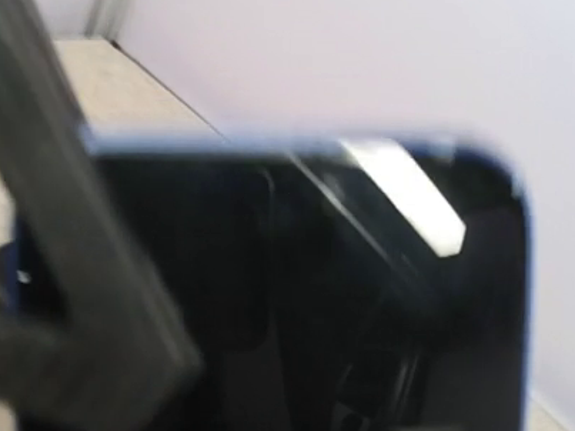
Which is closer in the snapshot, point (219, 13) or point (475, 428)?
point (475, 428)

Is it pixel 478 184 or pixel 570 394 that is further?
pixel 570 394

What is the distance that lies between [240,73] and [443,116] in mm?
246

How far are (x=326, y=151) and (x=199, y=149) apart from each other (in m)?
0.016

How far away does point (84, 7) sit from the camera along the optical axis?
895 mm

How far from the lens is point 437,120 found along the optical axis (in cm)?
70.0

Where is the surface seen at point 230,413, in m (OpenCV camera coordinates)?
(-0.007, 0.026, 0.095)

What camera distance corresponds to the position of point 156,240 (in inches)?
3.57

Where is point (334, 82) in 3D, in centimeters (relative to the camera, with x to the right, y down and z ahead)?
(4.9, -13.8, 75.5)

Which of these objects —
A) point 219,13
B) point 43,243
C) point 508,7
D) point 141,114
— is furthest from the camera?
point 219,13

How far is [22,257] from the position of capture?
84 millimetres

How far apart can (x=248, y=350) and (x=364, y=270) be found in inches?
0.73

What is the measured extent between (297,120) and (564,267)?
31.7 cm

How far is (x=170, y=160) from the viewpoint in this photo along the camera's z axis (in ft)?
0.301

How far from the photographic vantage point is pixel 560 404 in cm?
67.6

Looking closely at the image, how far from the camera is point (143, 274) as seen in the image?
87 mm

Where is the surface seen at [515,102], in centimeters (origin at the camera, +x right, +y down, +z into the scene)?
(20.9, -10.4, 65.5)

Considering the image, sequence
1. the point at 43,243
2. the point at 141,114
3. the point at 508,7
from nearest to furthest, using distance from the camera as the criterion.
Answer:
the point at 43,243 → the point at 508,7 → the point at 141,114

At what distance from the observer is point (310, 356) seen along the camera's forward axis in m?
0.096

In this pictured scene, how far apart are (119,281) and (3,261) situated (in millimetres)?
430

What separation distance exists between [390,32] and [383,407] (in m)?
0.652

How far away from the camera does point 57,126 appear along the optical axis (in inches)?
3.18

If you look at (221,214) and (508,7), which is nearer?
(221,214)
